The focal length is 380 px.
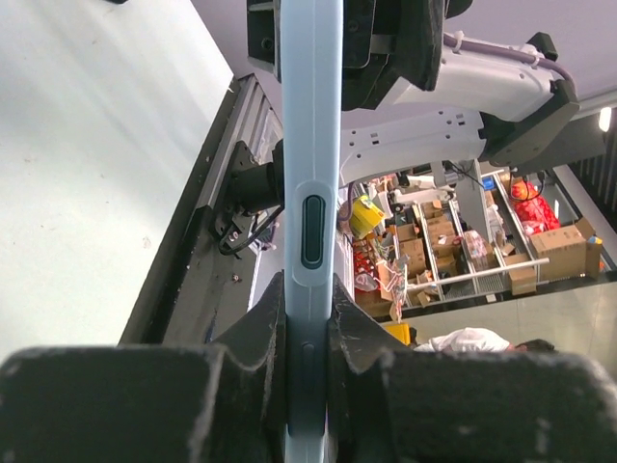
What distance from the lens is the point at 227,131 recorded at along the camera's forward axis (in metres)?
0.589

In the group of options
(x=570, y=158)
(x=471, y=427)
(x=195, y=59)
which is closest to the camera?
(x=471, y=427)

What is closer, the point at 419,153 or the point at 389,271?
the point at 419,153

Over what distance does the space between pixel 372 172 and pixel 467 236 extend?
4.169 m

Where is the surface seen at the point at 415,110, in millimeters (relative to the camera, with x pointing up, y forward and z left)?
(241, 732, -203)

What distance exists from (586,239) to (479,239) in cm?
98.8

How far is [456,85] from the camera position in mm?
347

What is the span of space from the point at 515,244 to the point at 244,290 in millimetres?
4345

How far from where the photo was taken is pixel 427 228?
4.493 metres

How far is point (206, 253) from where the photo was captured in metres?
0.446

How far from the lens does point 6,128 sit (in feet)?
0.872

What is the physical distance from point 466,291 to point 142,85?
4.405m

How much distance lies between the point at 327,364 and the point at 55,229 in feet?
0.890

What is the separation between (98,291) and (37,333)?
0.057m

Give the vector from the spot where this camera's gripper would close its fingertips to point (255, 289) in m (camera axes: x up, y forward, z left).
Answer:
(-0.061, 0.384, 0.077)

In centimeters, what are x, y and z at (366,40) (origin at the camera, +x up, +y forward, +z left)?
(10.2, 19.6, -2.9)

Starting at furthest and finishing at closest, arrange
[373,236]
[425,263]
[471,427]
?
1. [425,263]
2. [373,236]
3. [471,427]

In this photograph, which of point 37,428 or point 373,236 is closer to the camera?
point 37,428

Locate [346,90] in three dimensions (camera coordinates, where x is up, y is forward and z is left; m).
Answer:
(0.115, 0.300, -0.028)

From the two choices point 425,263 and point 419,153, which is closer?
point 419,153

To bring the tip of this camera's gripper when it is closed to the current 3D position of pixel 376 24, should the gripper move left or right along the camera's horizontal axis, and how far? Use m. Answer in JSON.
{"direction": "right", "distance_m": 0.038}

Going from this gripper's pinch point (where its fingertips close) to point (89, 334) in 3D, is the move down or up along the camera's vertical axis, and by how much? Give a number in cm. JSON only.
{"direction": "down", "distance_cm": 5.9}

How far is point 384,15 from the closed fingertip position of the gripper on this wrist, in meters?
0.156

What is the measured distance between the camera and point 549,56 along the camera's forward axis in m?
0.382

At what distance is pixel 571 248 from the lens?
372.7 cm

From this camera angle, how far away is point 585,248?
12.176 feet

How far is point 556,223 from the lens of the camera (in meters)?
4.024
